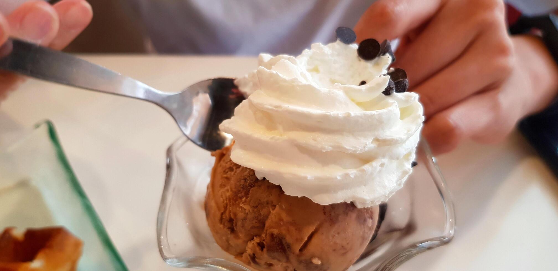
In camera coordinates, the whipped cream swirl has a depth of one hundred eighteen millimetres.
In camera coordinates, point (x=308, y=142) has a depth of one hundred sixteen millimetres.
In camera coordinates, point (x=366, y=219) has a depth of one hundred thirty-four millimetres.
